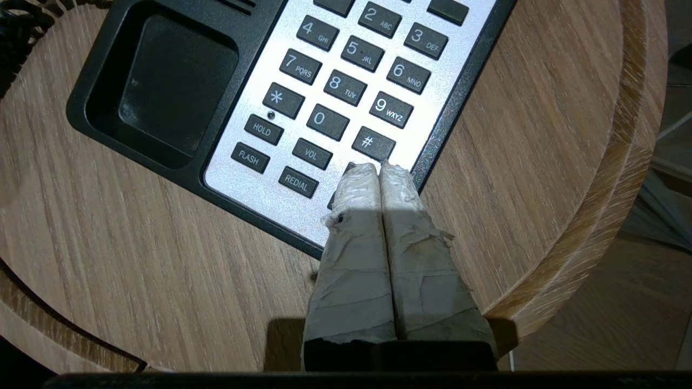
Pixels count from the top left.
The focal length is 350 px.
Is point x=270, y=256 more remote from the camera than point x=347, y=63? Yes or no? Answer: yes
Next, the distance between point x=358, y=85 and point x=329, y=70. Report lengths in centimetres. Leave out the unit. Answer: 1.4
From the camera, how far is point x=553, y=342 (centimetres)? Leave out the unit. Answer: 73.9
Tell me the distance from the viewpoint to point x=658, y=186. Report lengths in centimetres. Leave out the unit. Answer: 60.6
